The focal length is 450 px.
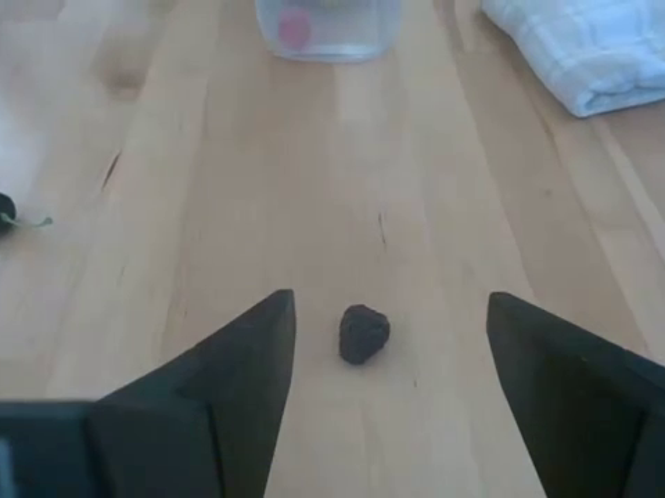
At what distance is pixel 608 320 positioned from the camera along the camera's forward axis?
221 mm

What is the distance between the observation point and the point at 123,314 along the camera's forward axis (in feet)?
0.745

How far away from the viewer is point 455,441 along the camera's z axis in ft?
0.624

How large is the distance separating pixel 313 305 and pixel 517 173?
0.508 ft

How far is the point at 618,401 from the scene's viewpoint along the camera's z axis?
0.059 m

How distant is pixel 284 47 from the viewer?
13.21 inches

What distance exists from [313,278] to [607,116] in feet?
0.792

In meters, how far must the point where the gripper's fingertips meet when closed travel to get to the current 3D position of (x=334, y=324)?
0.116

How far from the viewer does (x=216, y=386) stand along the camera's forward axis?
0.222 feet

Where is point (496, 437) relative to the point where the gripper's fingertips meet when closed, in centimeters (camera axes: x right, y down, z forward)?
(5.6, 6.2, 8.2)

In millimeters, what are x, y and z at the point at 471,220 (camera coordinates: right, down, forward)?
(80, -16, 259)

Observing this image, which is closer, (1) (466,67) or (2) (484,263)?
(2) (484,263)

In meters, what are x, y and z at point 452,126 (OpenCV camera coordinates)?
(0.082, -0.084, 0.306)

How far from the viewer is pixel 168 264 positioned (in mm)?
244

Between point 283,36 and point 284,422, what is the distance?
264 mm

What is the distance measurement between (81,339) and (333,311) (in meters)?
0.122

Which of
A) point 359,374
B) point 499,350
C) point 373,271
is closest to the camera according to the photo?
point 499,350

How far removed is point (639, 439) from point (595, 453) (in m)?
0.011

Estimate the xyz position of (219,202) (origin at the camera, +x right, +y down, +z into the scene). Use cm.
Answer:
(-6.6, -2.7, 26.8)

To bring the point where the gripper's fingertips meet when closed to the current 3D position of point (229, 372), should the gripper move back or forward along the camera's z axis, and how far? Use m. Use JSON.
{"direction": "back", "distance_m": 0.037}

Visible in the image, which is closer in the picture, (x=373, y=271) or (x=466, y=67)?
(x=373, y=271)

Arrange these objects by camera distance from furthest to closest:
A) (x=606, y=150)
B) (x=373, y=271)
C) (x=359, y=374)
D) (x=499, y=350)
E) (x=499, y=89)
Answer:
(x=499, y=89)
(x=606, y=150)
(x=373, y=271)
(x=359, y=374)
(x=499, y=350)

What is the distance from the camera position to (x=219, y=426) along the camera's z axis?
0.226ft

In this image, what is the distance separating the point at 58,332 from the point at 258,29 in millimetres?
280

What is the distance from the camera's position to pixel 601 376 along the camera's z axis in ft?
0.210

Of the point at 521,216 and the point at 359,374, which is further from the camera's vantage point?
the point at 521,216

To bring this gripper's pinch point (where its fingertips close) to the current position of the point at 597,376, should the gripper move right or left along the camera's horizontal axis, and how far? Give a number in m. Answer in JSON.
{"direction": "right", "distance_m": 0.025}
